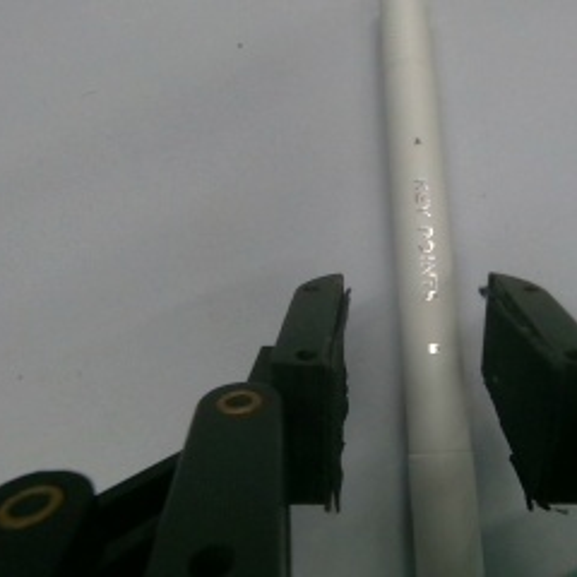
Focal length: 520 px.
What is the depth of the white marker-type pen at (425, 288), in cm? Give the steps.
True size: about 1.1 cm
Edge pixels: (401, 291), (454, 286)
Size in pixels = sqrt((454 - 401)^2 + (291 - 286)^2) = 53 px
Depth = focal length * true size / size in pixels = 520 * 1.1 / 53 = 10.8 cm
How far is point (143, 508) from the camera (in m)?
0.064
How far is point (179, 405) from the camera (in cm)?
11.6
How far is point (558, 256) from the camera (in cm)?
12.4
